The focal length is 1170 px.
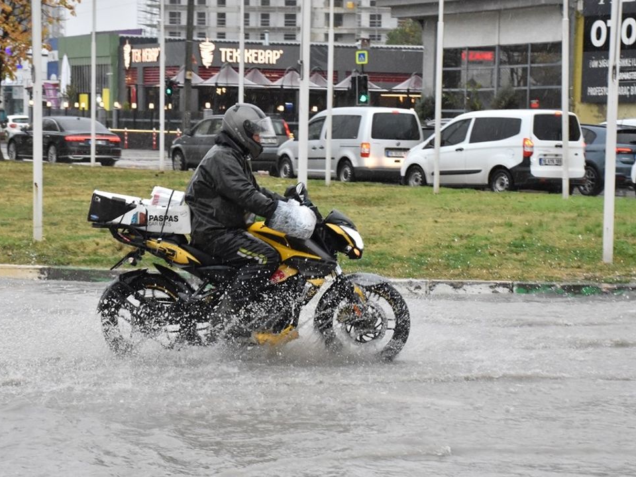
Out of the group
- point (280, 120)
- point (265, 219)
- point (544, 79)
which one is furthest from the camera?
point (544, 79)

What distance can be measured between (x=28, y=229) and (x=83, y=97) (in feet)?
184

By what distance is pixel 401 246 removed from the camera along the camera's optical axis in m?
14.0

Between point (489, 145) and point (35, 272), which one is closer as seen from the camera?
point (35, 272)

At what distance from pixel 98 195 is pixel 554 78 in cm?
3121

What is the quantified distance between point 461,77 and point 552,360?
109 ft

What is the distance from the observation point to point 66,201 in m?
20.1

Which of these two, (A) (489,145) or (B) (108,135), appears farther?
(B) (108,135)

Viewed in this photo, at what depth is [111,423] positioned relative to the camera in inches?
257

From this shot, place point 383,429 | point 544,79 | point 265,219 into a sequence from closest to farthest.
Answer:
point 383,429 → point 265,219 → point 544,79

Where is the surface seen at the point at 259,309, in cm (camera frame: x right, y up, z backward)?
(-40, -48, -791)

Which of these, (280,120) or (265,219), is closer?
(265,219)

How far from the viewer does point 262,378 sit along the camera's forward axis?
7.58m

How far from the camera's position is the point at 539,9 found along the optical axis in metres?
37.3

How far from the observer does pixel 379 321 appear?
26.3 feet

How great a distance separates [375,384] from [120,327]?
75.4 inches

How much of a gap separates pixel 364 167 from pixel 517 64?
46.0 feet

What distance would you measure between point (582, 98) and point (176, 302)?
3073cm

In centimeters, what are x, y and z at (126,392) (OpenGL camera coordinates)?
(-118, -95, -724)

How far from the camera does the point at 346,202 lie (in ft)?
65.1

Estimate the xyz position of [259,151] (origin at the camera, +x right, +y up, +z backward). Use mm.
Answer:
(-402, 597, -8021)

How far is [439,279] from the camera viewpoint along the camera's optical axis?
1194 cm

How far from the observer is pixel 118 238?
805 centimetres
